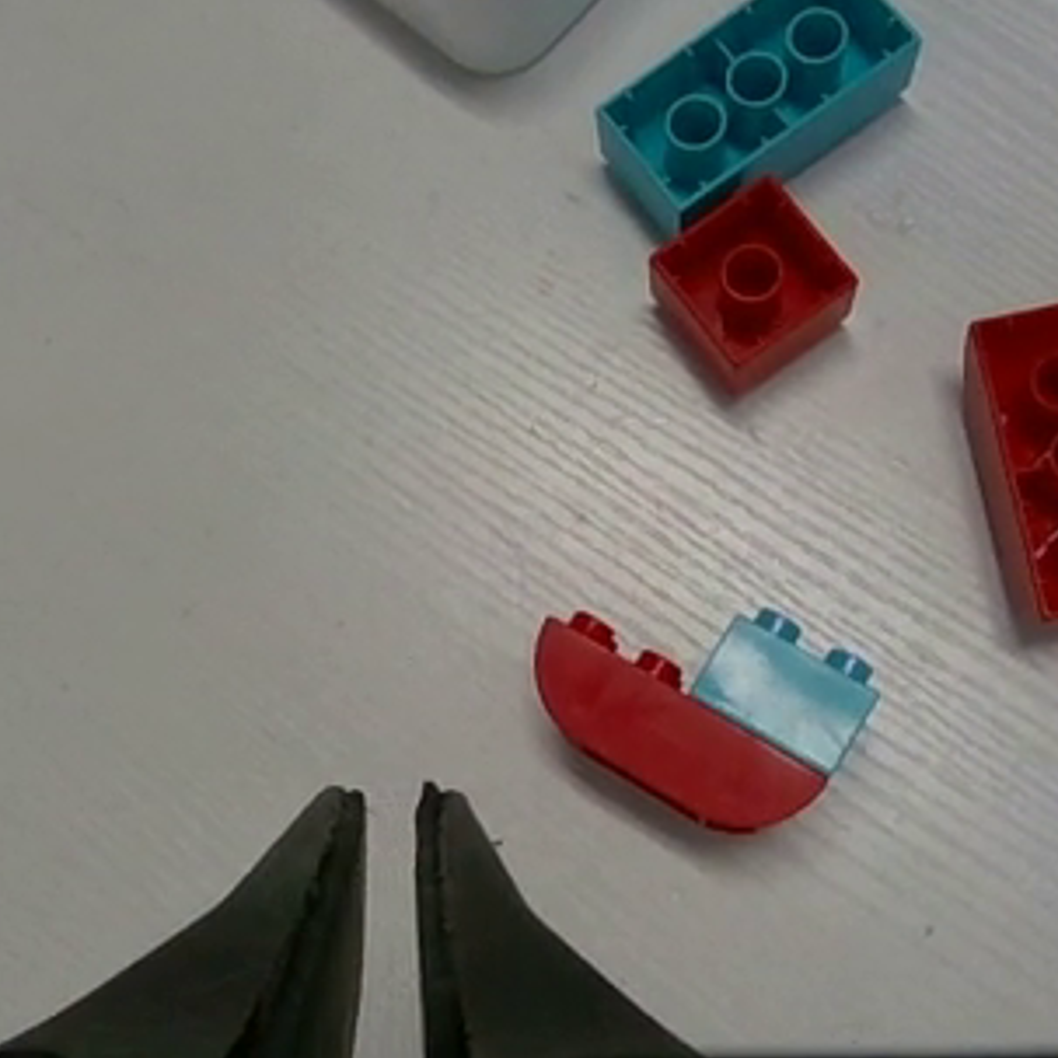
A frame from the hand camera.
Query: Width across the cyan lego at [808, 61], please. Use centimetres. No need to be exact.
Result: approximately 4 cm
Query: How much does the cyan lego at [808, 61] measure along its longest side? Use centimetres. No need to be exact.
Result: approximately 7 cm
